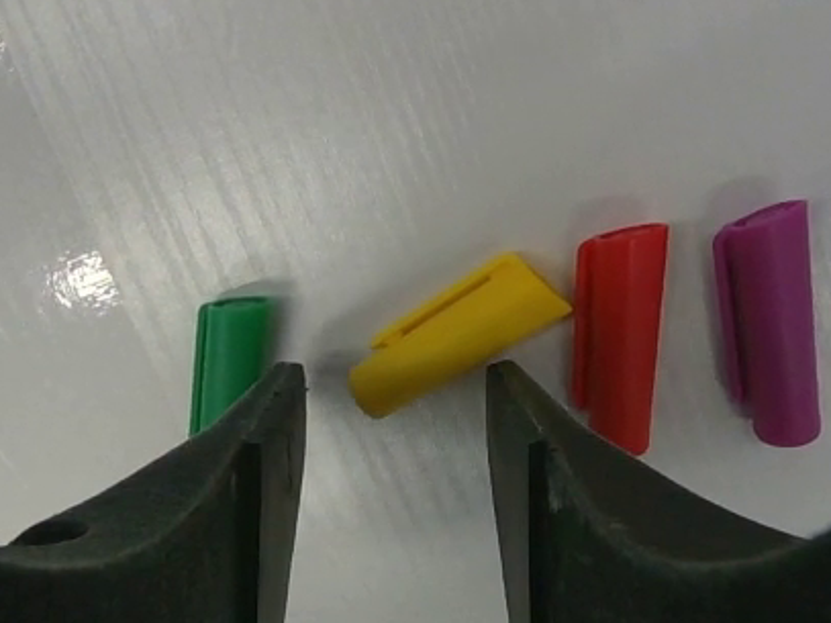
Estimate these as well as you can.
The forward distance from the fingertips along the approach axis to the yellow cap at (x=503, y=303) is 0.6 centimeters.
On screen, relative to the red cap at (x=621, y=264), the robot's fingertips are lower.
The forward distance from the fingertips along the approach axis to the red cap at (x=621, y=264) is 0.5 centimeters.
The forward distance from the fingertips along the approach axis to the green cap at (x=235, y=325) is 0.6 centimeters.
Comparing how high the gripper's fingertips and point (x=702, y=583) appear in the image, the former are higher.
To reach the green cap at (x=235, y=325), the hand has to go left.
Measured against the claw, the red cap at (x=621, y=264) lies right.
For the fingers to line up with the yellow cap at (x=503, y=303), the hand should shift 1.9 centimeters right.
